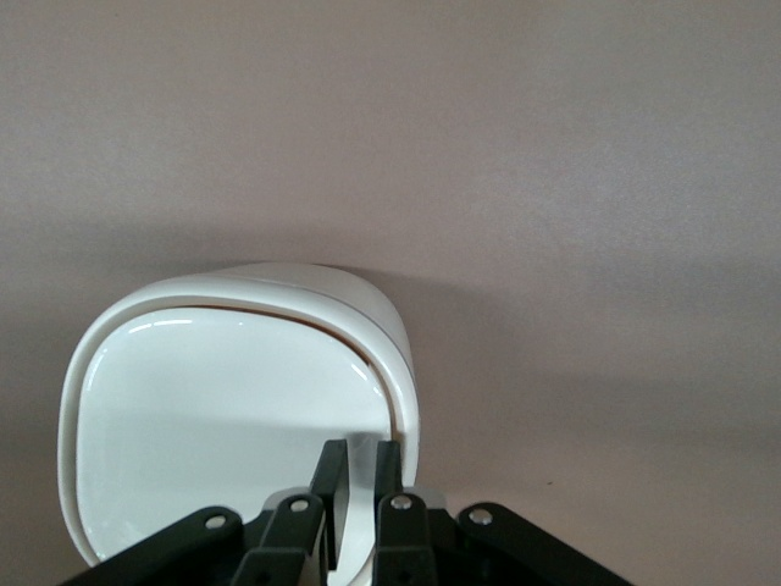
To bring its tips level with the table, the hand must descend 14.5 cm.
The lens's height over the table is 29.0 cm.
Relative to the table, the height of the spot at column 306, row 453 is 13.7 cm.
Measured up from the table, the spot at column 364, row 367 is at 13.6 cm.
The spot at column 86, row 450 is 13.9 cm above the table.
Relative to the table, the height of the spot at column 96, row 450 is 13.9 cm.
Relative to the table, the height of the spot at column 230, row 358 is 13.9 cm.
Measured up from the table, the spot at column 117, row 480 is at 13.9 cm.
